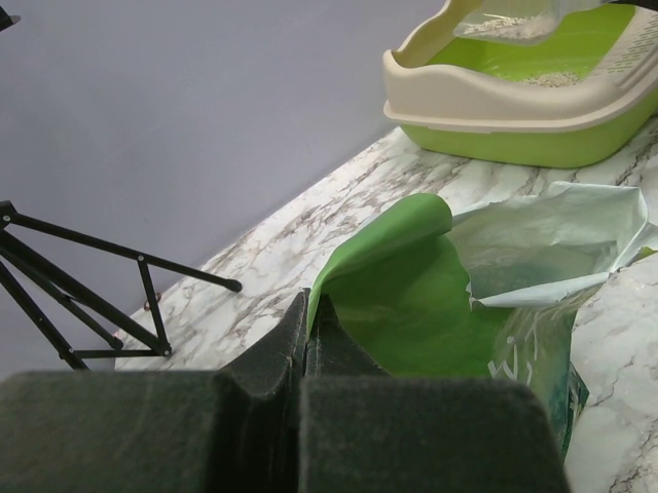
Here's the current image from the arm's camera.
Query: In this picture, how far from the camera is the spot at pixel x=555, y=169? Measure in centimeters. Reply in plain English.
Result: Seen from the camera, the spot at pixel x=555, y=169 lies at a depth of 48.8 cm.
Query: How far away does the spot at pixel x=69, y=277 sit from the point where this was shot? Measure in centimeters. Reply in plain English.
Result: From where the picture was taken, the spot at pixel x=69, y=277 is about 49.9 cm away.
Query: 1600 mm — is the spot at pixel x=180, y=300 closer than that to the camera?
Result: yes
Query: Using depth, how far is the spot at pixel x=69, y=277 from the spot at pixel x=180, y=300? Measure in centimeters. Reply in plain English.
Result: Straight-line distance, the spot at pixel x=69, y=277 to the spot at pixel x=180, y=300: 22.6 cm.
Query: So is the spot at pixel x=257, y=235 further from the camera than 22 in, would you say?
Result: yes
